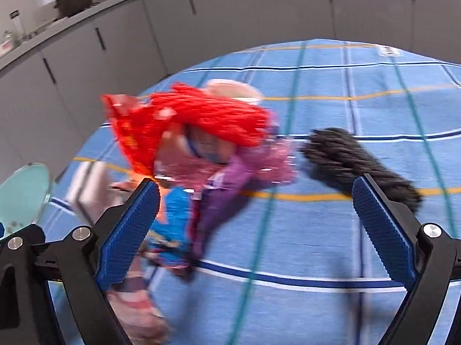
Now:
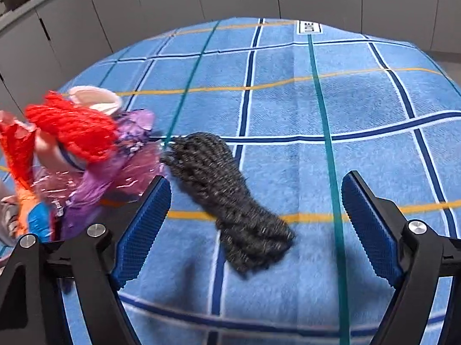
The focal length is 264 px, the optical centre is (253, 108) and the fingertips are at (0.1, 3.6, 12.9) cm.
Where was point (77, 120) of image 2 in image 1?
[230, 106]
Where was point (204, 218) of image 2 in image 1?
[340, 198]
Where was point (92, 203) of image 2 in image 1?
[238, 186]
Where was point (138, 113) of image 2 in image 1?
[267, 111]
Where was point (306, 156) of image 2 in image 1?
[411, 150]
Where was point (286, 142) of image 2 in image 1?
[393, 140]
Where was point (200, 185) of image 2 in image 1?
[345, 167]
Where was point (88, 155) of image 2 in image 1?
[246, 138]
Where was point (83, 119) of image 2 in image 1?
[236, 107]
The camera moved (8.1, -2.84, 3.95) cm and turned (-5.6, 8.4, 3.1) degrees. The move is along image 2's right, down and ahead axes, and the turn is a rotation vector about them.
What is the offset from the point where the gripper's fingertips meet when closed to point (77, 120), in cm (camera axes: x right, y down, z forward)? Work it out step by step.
In image 1: (230, 106)
Lens distortion: too large to triangulate
Depth: about 16.5 cm
Right of the camera: about -13.1 cm
Down from the camera: about 0.9 cm
Offset = (right, down, depth) - fingertips = (-13.1, 0.9, 16.5) - (0.1, 3.6, 12.9) = (-13.2, -2.7, 3.6) cm
Between the fingers? no
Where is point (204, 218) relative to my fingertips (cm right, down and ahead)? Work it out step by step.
In image 1: (340, 198)
Lens distortion: too large to triangulate
Depth: about 17.8 cm
Right of the camera: about -3.5 cm
Down from the camera: about 8.1 cm
Offset = (right, down, depth) - fingertips = (-3.5, 8.1, 17.8) - (0.1, 3.6, 12.9) = (-3.6, 4.5, 4.9) cm
Between the fingers? no
